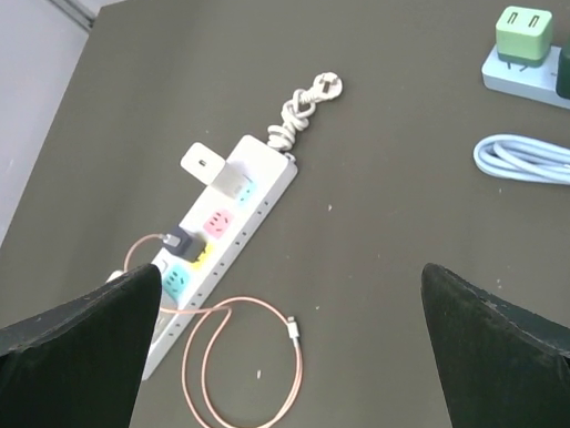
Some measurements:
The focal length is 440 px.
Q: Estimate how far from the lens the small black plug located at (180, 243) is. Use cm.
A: I'd say 46.5 cm.
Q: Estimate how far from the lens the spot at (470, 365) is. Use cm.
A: Around 10.6 cm.
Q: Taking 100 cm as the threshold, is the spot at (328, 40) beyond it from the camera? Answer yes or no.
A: No.
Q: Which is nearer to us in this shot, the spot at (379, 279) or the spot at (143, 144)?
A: That's the spot at (379, 279).
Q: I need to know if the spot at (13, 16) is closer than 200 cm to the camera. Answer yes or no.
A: Yes.
